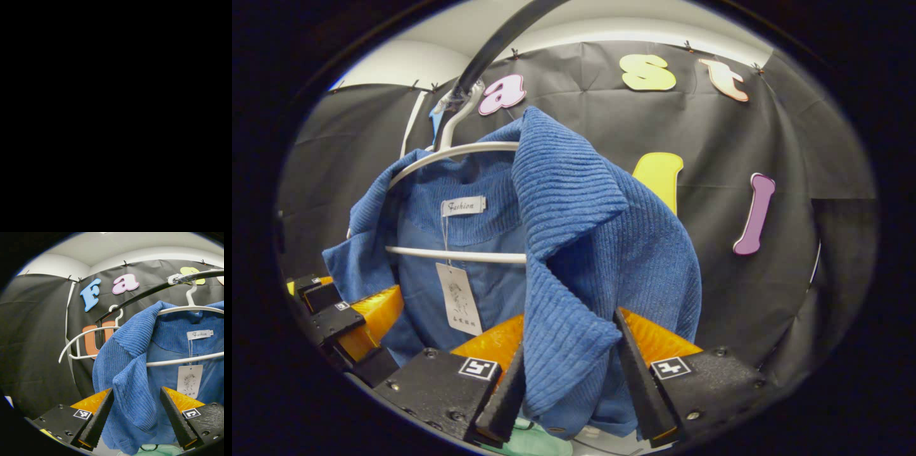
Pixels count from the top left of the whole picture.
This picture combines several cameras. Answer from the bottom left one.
In camera coordinates, the blue jacket at (132, 362) has a depth of 10.6 centimetres.
The Euclidean distance from the paper tag at (190, 381) to the blue jacket at (132, 362) measures 11.3 centimetres.
From the lens, the paper tag at (190, 381) is about 11.5 centimetres away.
